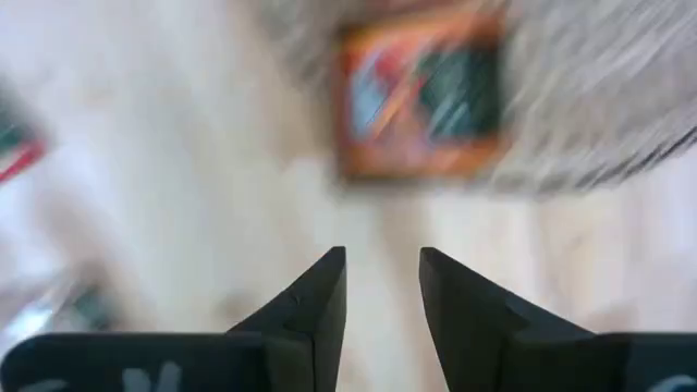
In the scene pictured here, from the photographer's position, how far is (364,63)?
171 millimetres

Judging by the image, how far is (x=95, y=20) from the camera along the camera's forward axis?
0.671 feet

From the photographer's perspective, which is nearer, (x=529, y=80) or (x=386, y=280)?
(x=529, y=80)

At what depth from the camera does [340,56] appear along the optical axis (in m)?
0.176

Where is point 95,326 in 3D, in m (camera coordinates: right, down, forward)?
(-0.188, 0.095, 0.259)

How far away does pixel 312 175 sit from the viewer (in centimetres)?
23.5

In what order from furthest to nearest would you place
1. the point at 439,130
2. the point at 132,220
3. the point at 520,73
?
1. the point at 132,220
2. the point at 520,73
3. the point at 439,130

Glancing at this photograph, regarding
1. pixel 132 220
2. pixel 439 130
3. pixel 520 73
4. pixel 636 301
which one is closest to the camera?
pixel 439 130

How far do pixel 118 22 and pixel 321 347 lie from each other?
0.758ft

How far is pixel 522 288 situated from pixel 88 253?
12.41 inches

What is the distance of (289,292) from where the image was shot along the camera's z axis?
0.075 metres

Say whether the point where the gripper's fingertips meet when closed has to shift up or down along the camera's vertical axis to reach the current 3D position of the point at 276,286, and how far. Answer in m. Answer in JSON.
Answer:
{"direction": "down", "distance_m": 0.046}

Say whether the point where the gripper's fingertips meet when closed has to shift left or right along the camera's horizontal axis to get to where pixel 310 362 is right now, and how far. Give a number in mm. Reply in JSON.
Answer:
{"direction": "left", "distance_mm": 17}

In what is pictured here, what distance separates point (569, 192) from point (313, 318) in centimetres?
23.9

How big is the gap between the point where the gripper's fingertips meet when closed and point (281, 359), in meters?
0.069

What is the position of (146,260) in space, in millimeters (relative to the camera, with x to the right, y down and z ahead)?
(-143, 44, 249)

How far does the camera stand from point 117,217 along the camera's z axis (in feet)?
0.784

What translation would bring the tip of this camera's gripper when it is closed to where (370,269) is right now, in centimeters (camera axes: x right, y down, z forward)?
(0.5, 3.3, 14.8)

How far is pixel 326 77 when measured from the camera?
0.213 metres

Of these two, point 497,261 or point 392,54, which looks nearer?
point 392,54

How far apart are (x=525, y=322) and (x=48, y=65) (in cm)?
27.8

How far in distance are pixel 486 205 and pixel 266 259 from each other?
0.159 meters

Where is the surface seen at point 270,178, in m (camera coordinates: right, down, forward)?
(-0.052, -0.013, 0.235)

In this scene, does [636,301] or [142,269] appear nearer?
[142,269]

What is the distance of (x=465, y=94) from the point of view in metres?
0.151

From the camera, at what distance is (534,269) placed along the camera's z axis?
10.29 inches

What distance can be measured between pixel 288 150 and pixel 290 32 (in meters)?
0.071
